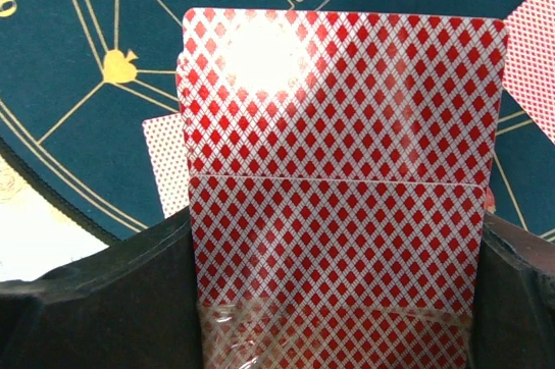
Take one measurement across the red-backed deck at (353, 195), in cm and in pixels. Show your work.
Actual size ≈ 6.2 cm
Edges: (190, 192), (481, 199)
Apparent size = √((481 − 190)² + (199 − 192)²) = 291 px
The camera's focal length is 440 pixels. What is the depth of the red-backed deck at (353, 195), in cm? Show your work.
Depth = focal length × actual size / apparent size = 440 × 6.2 / 291 = 9.4 cm
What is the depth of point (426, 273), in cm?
9.6
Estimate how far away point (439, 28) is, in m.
0.086
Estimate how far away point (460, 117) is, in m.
0.090
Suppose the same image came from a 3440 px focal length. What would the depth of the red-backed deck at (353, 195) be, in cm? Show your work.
Depth = focal length × actual size / apparent size = 3440 × 6.2 / 291 = 73.3 cm
